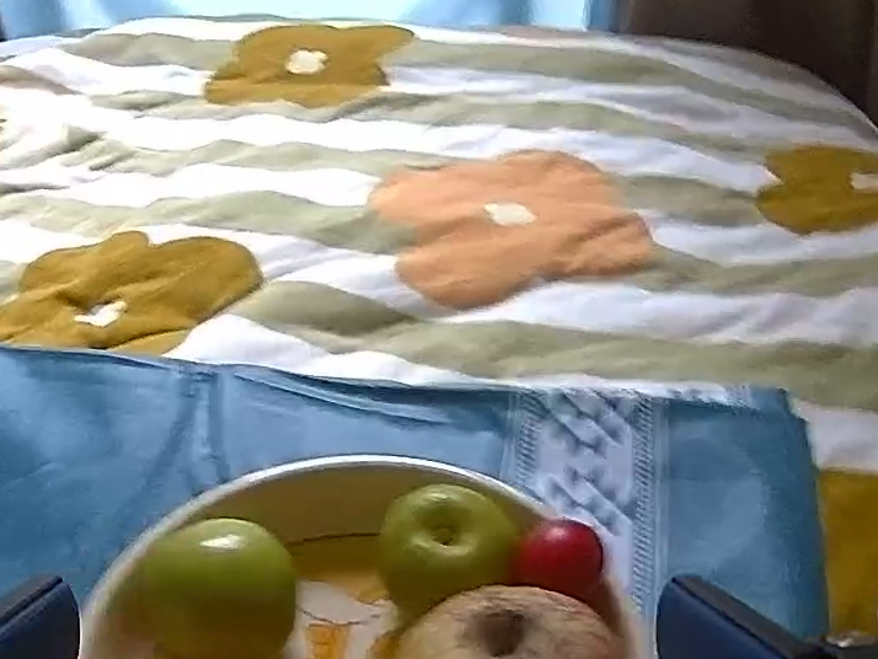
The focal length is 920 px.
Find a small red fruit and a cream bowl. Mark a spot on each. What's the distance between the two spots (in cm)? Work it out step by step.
Small red fruit: pixel (561, 555), depth ≈ 30.0 cm
Cream bowl: pixel (101, 609), depth ≈ 31.3 cm
Difference in the image plane ≈ 16.2 cm
Depth difference = 31.3 − 30.0 = 1.3 cm
Total distance = √(difference in the image plane² + depth difference²) = √(16.2² + 1.3²) = 16.3 cm
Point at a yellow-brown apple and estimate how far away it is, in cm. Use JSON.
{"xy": [507, 658], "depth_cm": 25.7}
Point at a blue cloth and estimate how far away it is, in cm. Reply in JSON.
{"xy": [54, 449], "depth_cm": 42.4}
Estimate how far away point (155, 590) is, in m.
0.305
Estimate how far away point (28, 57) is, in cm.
130.2
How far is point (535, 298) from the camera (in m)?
0.816
